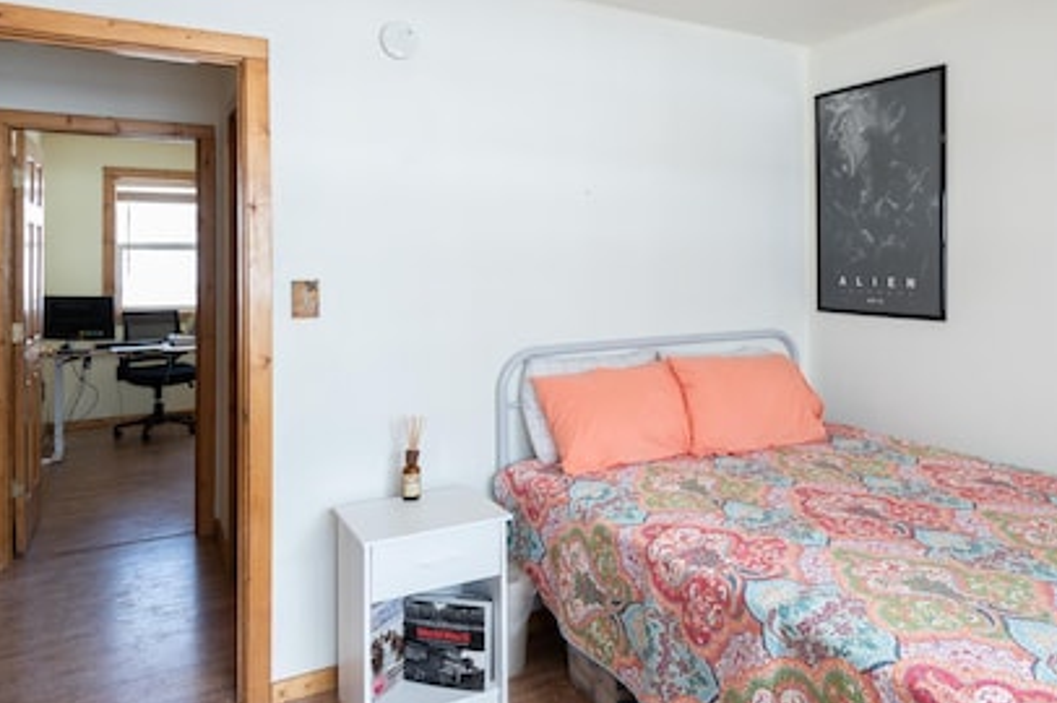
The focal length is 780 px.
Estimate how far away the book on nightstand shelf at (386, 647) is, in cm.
241.4
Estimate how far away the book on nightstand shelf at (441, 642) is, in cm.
246.9
